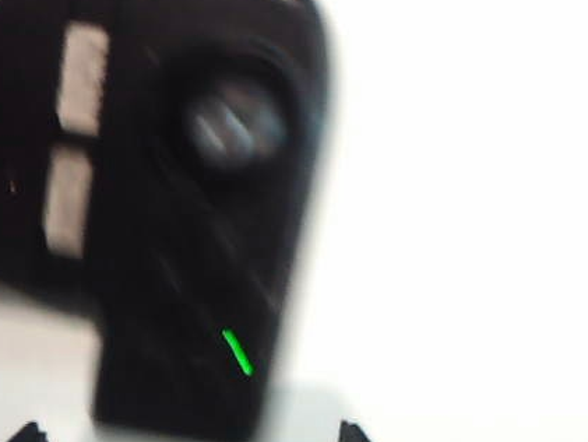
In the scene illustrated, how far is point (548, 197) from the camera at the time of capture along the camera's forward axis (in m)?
0.170

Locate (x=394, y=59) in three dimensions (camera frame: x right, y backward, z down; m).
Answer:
(0.025, -0.156, -0.040)

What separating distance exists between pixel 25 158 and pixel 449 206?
10.5 centimetres

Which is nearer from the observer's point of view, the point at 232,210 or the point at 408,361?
the point at 232,210

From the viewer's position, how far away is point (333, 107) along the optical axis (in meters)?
0.160

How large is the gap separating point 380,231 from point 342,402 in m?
0.054

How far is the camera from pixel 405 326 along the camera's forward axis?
0.181 meters

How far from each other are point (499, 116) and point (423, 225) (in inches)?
1.32

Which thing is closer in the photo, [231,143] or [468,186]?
[231,143]

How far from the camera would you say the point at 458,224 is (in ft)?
0.563

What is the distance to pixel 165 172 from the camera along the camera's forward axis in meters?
0.122

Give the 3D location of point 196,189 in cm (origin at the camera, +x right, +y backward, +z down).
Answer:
(-1.9, -12.2, -0.6)

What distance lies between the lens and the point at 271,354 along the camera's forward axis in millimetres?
134

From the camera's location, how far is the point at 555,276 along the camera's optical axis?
178mm

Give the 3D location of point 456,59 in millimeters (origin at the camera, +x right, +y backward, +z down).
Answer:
(39, -157, -39)

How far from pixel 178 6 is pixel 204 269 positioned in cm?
5.1

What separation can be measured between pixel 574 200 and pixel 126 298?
116mm

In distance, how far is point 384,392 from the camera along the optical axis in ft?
0.617

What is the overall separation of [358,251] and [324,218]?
0.043 feet

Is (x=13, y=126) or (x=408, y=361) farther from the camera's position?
(x=408, y=361)

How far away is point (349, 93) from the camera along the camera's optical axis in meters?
0.159
